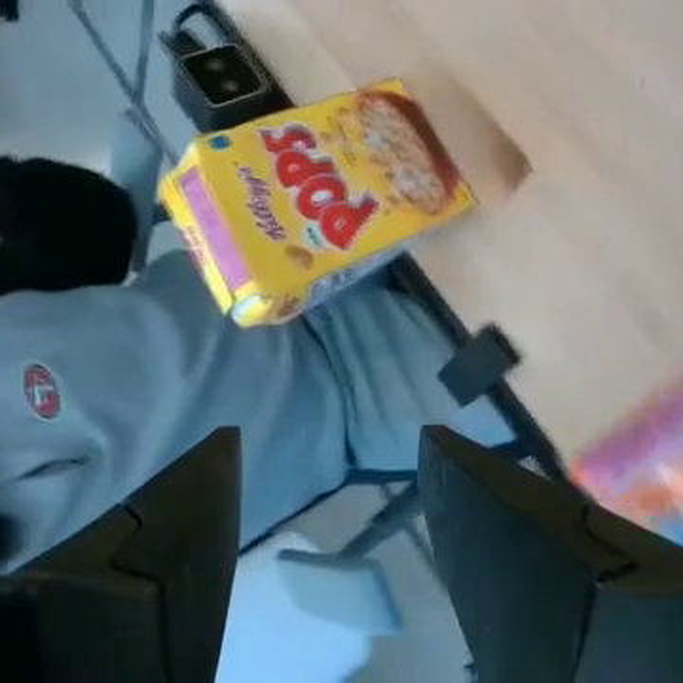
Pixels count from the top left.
- 20 centimetres of clearance, enough for the yellow box? Return a boolean.
- True
